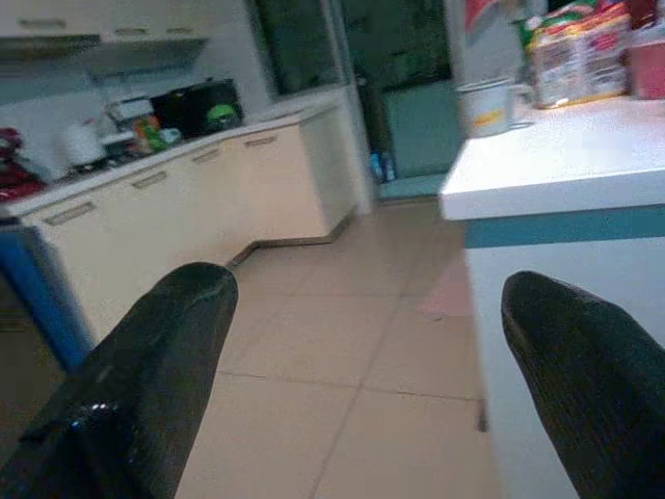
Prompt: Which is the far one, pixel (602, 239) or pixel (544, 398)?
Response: Pixel (602, 239)

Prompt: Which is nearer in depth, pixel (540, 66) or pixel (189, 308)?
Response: Pixel (189, 308)

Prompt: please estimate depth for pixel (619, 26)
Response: 68.0 centimeters

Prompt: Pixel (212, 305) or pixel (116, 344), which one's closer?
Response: Pixel (116, 344)

